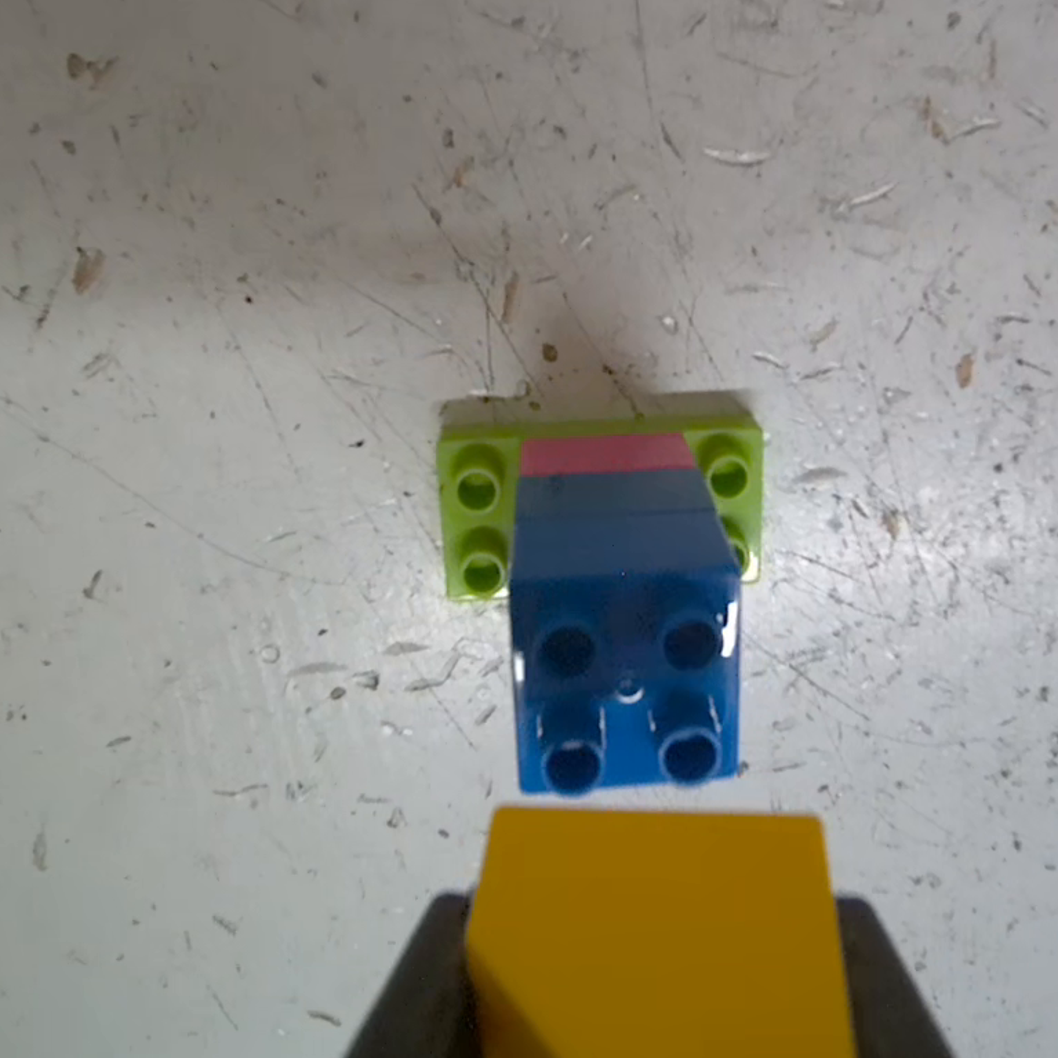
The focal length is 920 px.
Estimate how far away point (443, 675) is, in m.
0.197
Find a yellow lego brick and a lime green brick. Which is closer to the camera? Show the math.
Yellow lego brick: pixel (651, 938), depth ≈ 7.4 cm
Lime green brick: pixel (477, 450), depth ≈ 17.5 cm
Compare the depths: 7.4 < 17.5
Closer: yellow lego brick
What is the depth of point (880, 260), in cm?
18.2
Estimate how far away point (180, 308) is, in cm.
17.1
